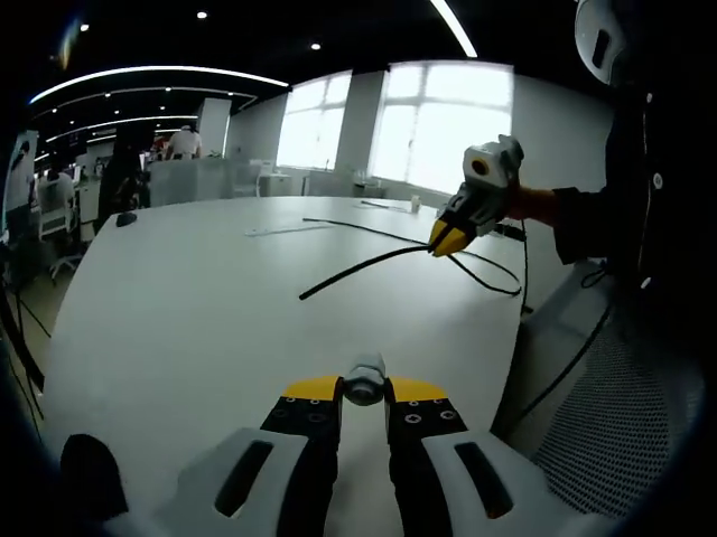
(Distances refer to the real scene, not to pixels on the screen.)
straight-line distance the spot at [324, 173] to the spot at [229, 347]: 336.8cm
the spot at [223, 425] vs the spot at [229, 347] nearer: the spot at [223, 425]
the spot at [483, 402] depth from viewpoint: 19.1cm
estimated 3D distance, the spot at [223, 425] to the spot at [501, 122]: 289.3cm
more remote of the spot at [348, 288] and the spot at [501, 122]: the spot at [501, 122]
sensor-to-spot at [324, 173] distance: 320.3cm
